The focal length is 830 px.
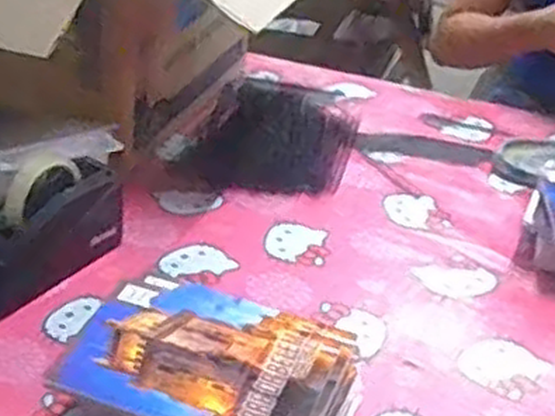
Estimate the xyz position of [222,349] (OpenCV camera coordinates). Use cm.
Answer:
(-4.4, 11.3, 66.1)

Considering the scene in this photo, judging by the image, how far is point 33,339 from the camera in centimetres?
77.7

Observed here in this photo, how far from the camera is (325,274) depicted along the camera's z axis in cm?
93.2

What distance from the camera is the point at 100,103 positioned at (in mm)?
1007

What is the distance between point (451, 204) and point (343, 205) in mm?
130

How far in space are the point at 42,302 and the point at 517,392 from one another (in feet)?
1.500

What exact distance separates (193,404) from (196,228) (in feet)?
1.317

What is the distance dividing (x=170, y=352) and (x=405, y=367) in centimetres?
25.8

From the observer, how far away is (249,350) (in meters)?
0.663

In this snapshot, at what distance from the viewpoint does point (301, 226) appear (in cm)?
100.1

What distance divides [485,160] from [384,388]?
0.505m

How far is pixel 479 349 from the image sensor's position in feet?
2.781

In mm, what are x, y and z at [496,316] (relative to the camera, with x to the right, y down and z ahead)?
(215, 113, 898)

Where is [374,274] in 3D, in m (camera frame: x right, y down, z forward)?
(0.100, 0.075, 0.944)

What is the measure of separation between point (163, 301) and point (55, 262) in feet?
0.600

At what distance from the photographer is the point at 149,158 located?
3.478ft

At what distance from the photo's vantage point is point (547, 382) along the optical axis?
32.19 inches

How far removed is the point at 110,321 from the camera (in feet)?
2.181
